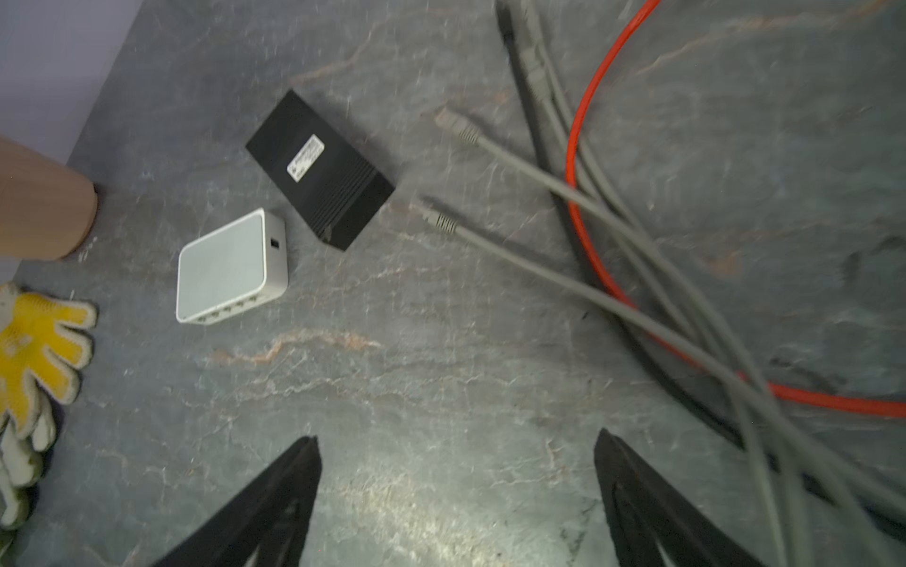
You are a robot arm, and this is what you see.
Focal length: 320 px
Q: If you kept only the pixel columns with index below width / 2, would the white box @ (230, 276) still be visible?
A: yes
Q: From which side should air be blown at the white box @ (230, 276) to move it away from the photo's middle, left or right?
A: right
